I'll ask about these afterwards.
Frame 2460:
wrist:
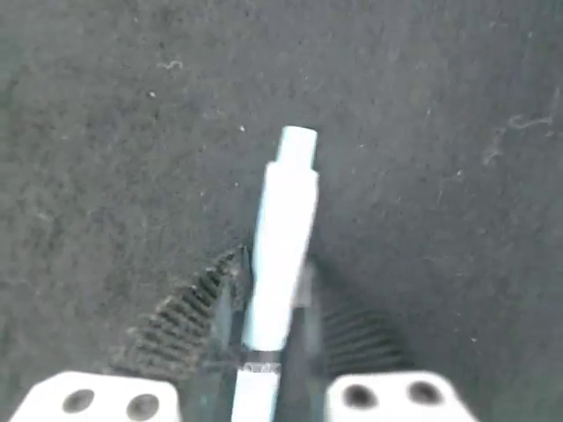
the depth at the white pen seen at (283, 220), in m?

0.111

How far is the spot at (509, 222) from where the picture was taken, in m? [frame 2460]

0.128

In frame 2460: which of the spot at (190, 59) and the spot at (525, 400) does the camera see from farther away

spot at (525, 400)

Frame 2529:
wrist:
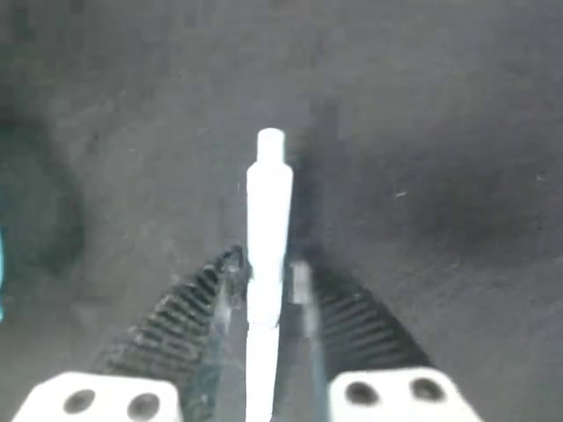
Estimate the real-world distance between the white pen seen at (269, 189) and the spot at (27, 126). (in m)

0.075

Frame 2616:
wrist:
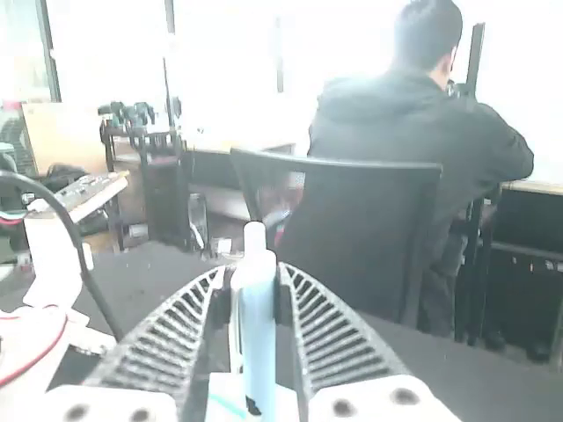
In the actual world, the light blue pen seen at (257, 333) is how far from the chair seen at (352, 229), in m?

0.675

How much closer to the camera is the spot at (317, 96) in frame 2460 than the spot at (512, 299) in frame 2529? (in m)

0.025

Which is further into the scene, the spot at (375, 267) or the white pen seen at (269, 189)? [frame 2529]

spot at (375, 267)

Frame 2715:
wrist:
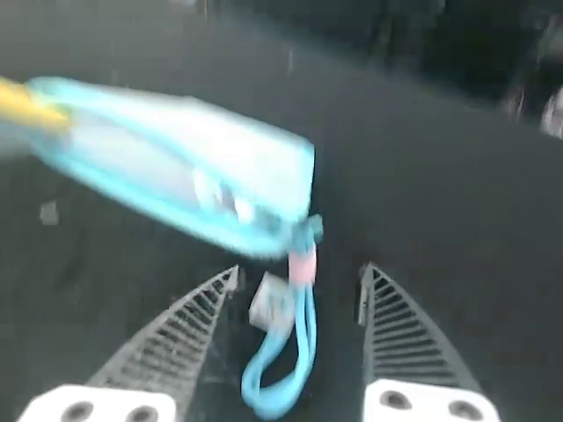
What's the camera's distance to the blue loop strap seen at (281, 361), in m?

0.238

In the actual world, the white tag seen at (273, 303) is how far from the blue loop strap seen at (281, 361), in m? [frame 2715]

0.035

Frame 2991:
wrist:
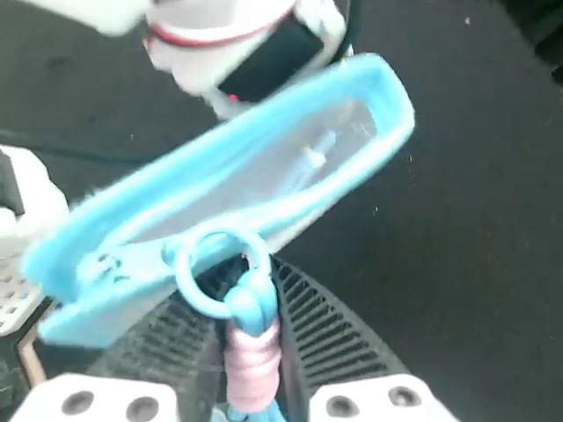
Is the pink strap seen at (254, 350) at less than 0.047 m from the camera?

No

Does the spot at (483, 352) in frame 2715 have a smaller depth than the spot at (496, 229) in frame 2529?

No

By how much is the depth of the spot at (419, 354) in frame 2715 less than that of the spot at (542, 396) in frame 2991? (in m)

0.235

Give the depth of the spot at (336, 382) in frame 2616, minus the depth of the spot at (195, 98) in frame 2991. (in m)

-0.240

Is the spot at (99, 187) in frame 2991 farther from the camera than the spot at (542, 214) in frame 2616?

No

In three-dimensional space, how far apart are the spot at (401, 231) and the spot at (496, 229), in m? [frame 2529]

0.029

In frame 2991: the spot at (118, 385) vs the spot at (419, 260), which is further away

spot at (419, 260)

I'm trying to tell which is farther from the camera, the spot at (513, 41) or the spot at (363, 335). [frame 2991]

spot at (513, 41)

